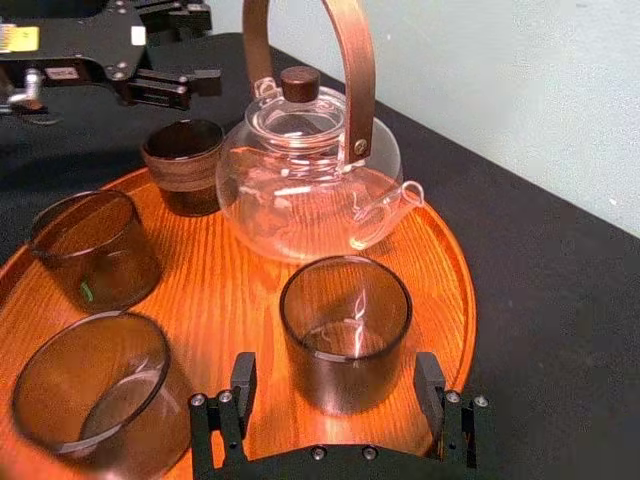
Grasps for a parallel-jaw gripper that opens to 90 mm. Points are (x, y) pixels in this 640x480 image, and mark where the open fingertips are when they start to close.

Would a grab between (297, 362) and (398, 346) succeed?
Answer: No

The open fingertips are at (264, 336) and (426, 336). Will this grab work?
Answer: Yes

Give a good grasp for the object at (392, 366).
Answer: [[265, 333], [425, 338]]

